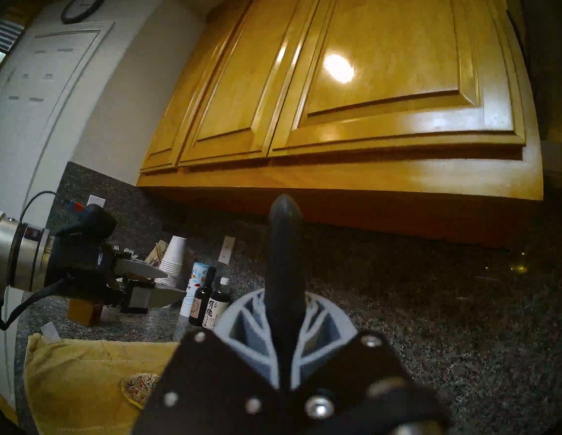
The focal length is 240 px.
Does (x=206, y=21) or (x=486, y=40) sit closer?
(x=486, y=40)

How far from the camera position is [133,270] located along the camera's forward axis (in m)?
0.343

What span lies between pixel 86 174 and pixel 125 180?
0.168 metres

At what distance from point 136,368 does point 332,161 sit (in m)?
0.579

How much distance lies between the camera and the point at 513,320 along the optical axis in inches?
14.08

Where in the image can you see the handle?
(285, 273)

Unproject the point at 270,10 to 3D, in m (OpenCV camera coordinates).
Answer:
(-0.036, -0.697, 0.723)

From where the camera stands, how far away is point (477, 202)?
0.266 m

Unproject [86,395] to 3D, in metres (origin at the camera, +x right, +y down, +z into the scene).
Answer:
(-0.326, 0.296, 0.307)

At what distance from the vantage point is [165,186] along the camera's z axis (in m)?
0.862

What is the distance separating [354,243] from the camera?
0.627 m

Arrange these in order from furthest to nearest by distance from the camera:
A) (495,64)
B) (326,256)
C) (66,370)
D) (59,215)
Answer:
(59,215) > (326,256) > (66,370) > (495,64)

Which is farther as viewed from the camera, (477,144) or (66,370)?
(66,370)

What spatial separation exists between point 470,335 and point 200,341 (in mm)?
553

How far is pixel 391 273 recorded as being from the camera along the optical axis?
544mm

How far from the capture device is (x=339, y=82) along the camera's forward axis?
0.414 meters

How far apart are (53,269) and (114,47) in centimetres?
129.8

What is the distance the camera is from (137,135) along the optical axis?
106.6cm
